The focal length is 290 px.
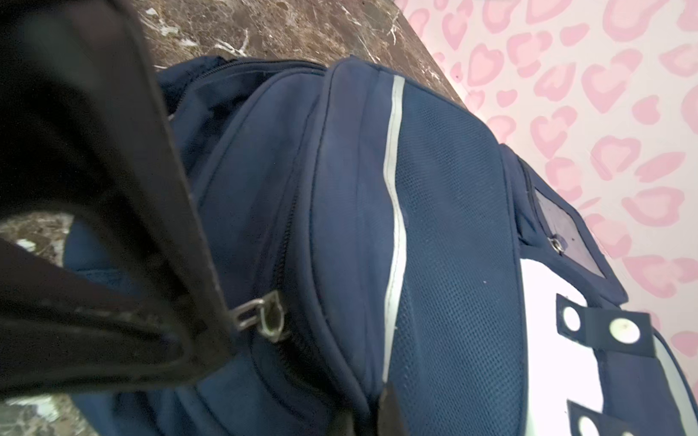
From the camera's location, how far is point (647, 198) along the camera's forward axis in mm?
408

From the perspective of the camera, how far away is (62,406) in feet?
0.454

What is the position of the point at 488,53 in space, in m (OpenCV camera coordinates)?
(0.270, -0.298, 0.537)

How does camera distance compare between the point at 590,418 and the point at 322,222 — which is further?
the point at 590,418

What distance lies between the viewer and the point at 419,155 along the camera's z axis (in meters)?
0.176

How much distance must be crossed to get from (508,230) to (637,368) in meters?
0.131

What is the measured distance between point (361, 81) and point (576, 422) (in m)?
0.220

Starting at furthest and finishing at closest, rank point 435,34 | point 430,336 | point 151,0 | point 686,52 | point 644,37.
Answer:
point 435,34
point 644,37
point 686,52
point 151,0
point 430,336

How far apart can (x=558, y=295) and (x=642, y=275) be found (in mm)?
392

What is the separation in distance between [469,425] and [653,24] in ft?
1.840

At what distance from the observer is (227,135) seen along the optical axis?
0.451 ft

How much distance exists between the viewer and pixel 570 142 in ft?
1.531

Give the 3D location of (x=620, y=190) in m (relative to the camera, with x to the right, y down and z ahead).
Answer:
(0.428, -0.041, 0.430)

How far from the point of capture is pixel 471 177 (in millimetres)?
191

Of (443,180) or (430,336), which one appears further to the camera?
(443,180)

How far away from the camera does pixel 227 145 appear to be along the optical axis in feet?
0.445

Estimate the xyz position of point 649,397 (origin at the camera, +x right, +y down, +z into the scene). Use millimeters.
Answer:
(200, 112, 182)

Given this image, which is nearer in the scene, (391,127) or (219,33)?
(391,127)

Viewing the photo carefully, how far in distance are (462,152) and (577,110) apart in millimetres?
410

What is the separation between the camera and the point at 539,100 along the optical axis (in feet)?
1.603

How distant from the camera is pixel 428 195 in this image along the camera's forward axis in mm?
166

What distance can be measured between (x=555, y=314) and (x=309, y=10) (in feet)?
1.515

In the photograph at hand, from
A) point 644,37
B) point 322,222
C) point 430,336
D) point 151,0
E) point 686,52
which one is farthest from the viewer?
point 644,37
